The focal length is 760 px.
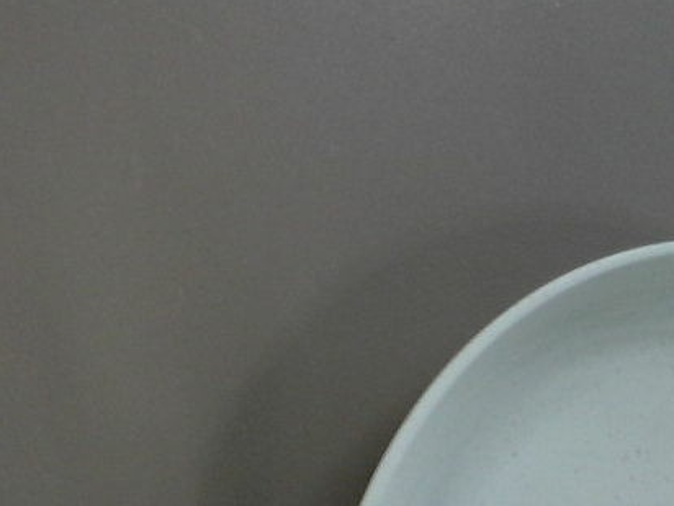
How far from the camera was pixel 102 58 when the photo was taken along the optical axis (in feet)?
0.578

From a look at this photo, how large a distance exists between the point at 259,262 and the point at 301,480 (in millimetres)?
51

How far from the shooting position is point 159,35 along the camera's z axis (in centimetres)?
18.1

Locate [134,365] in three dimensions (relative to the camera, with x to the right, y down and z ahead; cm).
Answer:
(-4.5, 2.5, 16.8)

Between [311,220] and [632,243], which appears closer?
[311,220]

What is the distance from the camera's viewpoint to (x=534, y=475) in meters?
0.184

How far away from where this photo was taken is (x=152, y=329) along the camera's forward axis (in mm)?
170

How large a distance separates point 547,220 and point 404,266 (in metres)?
0.042

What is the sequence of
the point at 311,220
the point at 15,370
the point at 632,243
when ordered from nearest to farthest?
the point at 15,370, the point at 311,220, the point at 632,243

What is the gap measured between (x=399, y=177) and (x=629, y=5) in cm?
8.7

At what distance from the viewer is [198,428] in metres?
0.170

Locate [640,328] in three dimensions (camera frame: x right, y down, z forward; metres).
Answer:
(0.074, 0.018, 0.190)

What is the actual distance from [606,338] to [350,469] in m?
0.069

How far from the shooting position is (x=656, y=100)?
0.217 meters

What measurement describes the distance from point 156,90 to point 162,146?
1.4 cm

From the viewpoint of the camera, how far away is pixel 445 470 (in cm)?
17.3

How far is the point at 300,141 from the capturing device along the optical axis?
18.6 cm

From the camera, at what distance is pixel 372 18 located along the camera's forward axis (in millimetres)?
197

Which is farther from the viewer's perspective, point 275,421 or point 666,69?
point 666,69

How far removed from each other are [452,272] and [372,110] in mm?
45

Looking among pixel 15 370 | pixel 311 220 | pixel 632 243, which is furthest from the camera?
pixel 632 243

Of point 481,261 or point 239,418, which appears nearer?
point 239,418

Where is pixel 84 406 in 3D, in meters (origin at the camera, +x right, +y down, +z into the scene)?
(-0.055, 0.034, 0.164)
